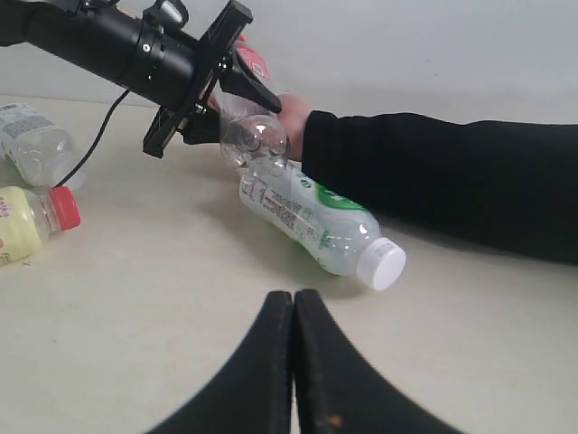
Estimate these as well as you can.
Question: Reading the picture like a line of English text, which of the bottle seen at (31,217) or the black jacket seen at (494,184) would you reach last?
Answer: the black jacket

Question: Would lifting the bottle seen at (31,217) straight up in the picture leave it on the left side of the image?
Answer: yes

